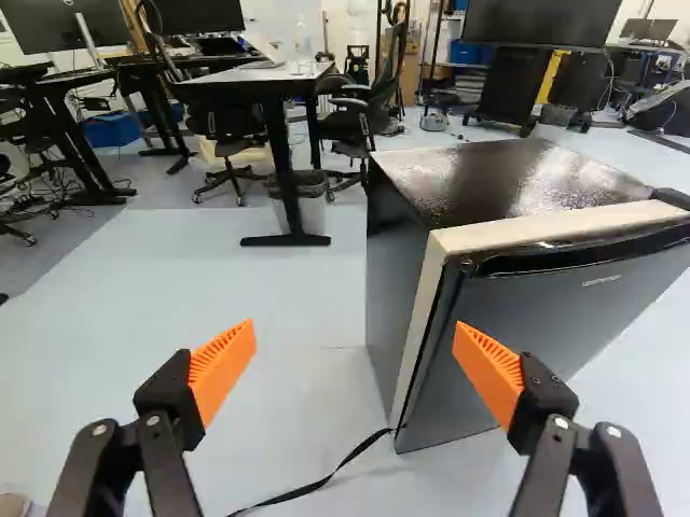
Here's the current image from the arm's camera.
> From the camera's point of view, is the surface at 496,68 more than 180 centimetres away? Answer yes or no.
Yes.
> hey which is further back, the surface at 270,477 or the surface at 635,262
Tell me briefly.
The surface at 270,477, by depth.
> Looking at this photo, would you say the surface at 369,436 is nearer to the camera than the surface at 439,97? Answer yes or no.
Yes.
